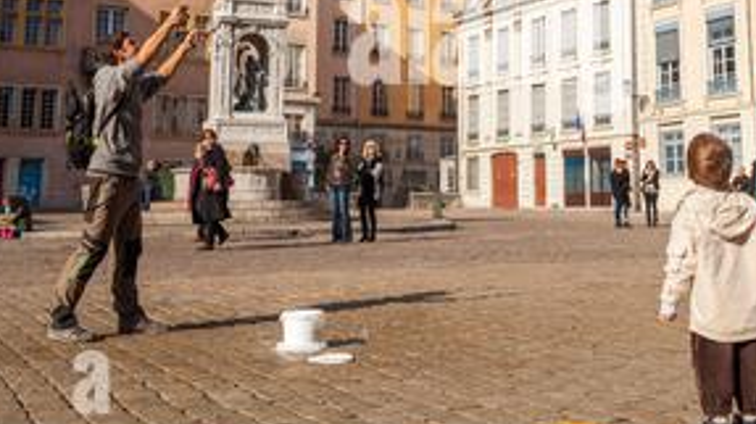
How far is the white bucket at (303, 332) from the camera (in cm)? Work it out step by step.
Edges: (275, 344), (325, 344)
Real size ~ 31.6 cm
Size in pixels = 325 - 275 = 50 px
Focal length ~ 950 px
Distance = focal length * real size / size in pixels = 950 * 31.6 / 50 = 600.4 cm
